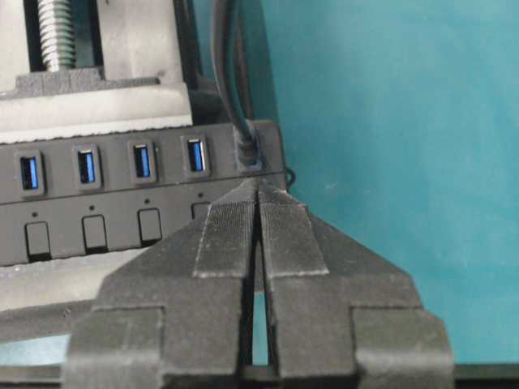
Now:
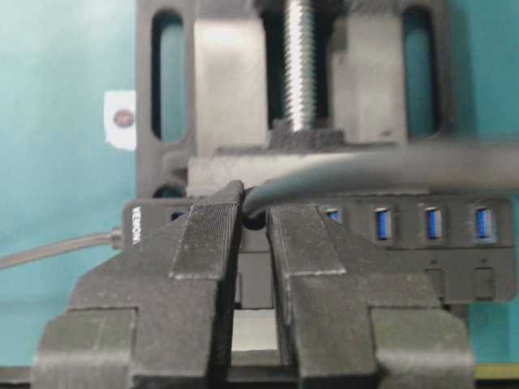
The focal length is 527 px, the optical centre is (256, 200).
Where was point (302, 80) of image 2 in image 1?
[54, 21]
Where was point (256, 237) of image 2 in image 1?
[3, 187]
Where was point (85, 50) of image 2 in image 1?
out of view
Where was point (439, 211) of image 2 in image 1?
[202, 143]
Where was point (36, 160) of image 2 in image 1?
out of view
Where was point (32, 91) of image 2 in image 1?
out of view
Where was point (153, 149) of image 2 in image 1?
out of view
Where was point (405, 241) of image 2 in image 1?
[168, 177]
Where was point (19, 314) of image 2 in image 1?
out of view
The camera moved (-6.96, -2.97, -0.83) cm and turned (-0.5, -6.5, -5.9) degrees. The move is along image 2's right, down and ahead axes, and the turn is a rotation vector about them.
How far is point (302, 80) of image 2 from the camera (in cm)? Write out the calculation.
Same point in image 1: (54, 21)
Lens distortion: small
Without the rotation = (54, 21) rotated by (0.5, 6.5, 5.9) degrees = (138, 6)
Parallax in x = 138 - 302 = -164 px
Pixels from centre = 138 - 256 = -118 px
Depth = (focal length * move right - pixels from centre * move ahead) / parallax = (527 * (-6.96) - (-118) * (-0.83)) / (-164) = (-3667.92 - 97.94) / (-164) = -3765.86 / (-164) = 23.0 cm
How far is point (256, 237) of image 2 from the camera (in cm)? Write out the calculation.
Same point in image 1: (3, 187)
Lens distortion: small
Without the rotation = (3, 187) rotated by (0.5, 6.5, 5.9) degrees = (76, 161)
Parallax in x = 76 - 256 = -180 px
Pixels from centre = 76 - 256 = -180 px
Depth = (focal length * move right - pixels from centre * move ahead) / parallax = (527 * (-6.96) - (-180) * (-0.83)) / (-180) = (-3667.92 - 149.4) / (-180) = -3817.32 / (-180) = 21.2 cm
